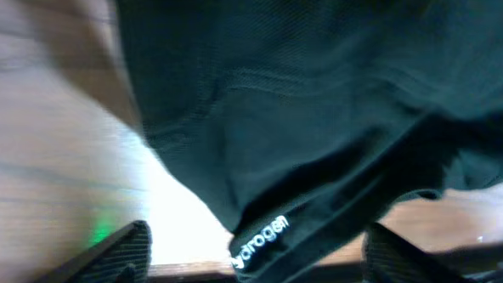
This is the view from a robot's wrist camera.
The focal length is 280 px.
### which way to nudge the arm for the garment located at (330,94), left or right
Right

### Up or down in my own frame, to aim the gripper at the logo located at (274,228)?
Down

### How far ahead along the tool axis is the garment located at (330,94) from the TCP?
About 2.9 cm

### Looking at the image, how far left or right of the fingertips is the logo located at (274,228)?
Right 1.2 cm

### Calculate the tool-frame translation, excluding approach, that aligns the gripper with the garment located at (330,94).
Right 2.9 cm / up 4.1 cm

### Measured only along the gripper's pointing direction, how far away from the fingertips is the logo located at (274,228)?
About 4.6 cm

